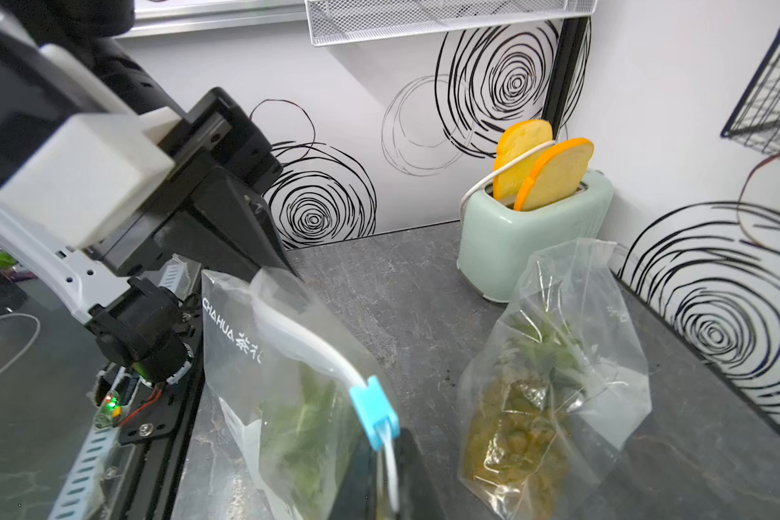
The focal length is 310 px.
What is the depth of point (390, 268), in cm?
61.7
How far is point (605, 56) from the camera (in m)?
0.546
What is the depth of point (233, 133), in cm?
17.4
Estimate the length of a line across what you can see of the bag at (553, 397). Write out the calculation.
Actual size: about 20.7 cm
Endpoints: (490, 507), (617, 286)
Apparent size = sqrt((617 - 490)^2 + (507 - 286)^2) = 255 px
